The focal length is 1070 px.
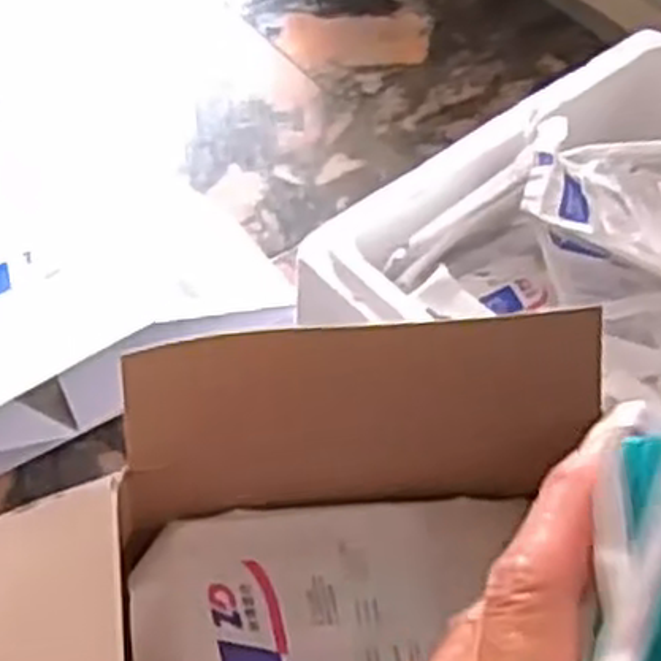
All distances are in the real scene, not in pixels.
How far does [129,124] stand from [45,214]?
0.230 meters

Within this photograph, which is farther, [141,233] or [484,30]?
[484,30]

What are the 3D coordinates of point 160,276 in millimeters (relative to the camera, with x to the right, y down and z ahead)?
(-161, -52, 1018)

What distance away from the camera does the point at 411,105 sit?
130.2 cm

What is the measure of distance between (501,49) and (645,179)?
554 millimetres

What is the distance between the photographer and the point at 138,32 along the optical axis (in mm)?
1394

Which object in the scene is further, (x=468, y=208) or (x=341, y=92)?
(x=341, y=92)

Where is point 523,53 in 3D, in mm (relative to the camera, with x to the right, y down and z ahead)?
(249, -357, 1354)

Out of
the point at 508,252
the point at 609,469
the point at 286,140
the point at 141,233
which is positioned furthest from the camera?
the point at 286,140

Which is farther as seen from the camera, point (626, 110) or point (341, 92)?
point (341, 92)

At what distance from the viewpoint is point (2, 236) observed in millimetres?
1046

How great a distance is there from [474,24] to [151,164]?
462mm

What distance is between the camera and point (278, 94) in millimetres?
1305

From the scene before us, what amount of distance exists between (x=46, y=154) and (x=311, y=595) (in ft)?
2.973

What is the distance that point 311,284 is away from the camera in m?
0.782

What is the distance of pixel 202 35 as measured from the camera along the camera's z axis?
1.389 metres

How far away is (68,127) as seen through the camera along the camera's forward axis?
1.267 m

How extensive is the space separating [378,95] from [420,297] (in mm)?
626

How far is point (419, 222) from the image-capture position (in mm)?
766

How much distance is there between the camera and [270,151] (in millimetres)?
1247

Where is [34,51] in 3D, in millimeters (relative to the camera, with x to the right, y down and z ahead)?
(-382, -359, 1353)

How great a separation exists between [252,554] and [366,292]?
1.141 ft

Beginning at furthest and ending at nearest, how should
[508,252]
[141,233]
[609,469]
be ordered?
[141,233] > [508,252] > [609,469]
